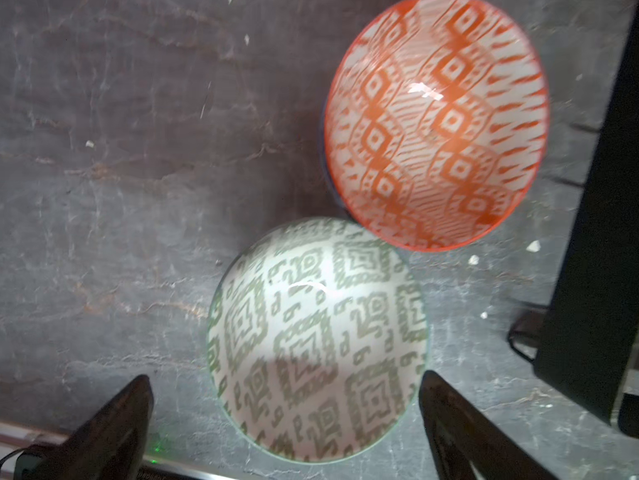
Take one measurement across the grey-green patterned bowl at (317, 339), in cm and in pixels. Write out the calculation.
Real size ~ 11.4 cm
Edges: (208, 363), (425, 319)
Apparent size = sqrt((425 - 208)**2 + (363 - 319)**2) = 221 px
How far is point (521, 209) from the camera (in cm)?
21.9
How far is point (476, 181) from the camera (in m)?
0.172
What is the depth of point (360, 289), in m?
0.163
